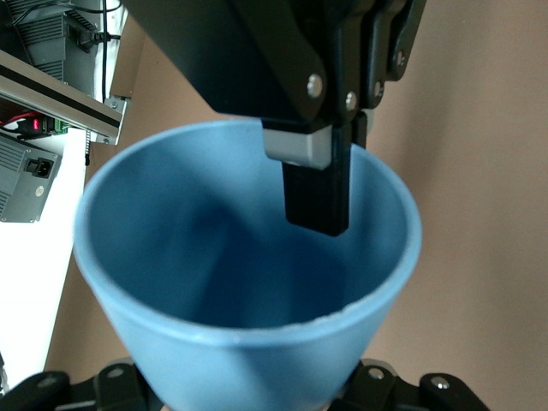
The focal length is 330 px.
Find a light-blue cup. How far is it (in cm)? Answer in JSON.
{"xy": [242, 310], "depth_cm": 16.2}
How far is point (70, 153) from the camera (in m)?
0.48
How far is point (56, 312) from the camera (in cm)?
46.6
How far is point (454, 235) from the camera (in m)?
0.36
